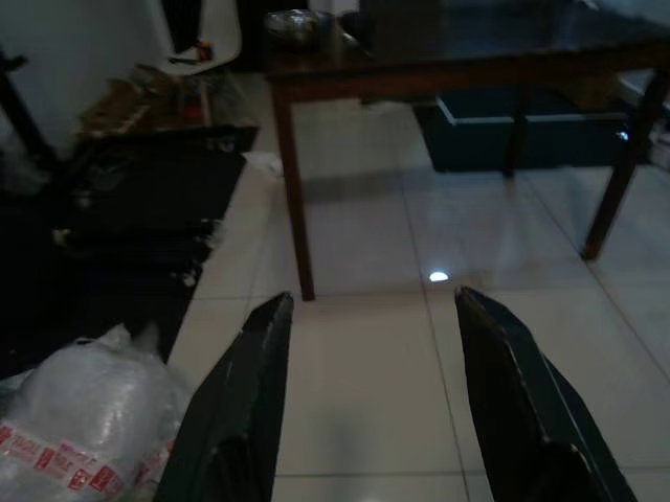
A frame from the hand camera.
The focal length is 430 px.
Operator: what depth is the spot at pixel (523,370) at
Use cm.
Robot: 7.7 centimeters
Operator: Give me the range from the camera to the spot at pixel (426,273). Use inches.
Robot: 53.7 inches
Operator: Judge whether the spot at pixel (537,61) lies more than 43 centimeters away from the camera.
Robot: yes
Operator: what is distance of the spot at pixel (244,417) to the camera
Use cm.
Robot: 6.8 centimeters
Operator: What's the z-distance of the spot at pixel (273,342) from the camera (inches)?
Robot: 3.5 inches
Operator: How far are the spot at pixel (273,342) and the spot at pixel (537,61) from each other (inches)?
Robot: 41.2 inches
